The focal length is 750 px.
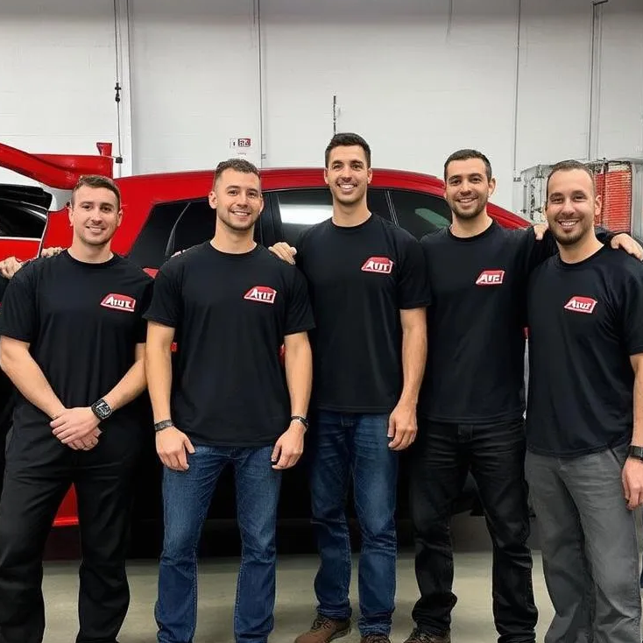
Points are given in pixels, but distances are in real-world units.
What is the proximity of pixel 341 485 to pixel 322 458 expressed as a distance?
0.13 metres

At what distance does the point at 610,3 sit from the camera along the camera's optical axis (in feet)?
27.7

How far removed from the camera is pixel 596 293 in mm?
1993

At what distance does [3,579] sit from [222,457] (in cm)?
78

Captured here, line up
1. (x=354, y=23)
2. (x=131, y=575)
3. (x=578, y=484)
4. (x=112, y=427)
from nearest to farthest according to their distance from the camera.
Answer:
(x=578, y=484)
(x=112, y=427)
(x=131, y=575)
(x=354, y=23)

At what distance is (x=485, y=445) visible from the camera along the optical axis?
93.3 inches

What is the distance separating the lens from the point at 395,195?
3.27 m

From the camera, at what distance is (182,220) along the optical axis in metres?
3.15

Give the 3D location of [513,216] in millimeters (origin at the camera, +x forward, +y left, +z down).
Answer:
(3325, -843, -456)

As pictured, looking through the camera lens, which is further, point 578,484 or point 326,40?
point 326,40

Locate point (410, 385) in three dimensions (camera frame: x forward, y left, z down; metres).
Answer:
(2.40, -0.28, 0.20)

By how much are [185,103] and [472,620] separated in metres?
6.79

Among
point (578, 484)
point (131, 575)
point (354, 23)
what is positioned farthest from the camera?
point (354, 23)

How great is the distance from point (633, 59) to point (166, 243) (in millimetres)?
7170

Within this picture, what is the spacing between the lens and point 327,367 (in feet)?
8.14

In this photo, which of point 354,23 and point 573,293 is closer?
point 573,293

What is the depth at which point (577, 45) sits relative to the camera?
27.6ft

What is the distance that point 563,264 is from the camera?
210 centimetres

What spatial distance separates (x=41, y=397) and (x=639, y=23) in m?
8.31

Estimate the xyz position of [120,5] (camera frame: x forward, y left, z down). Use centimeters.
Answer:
(822, 213, -334)

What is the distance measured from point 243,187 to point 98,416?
841 mm

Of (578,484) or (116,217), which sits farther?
(116,217)

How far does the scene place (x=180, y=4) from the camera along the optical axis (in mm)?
8261
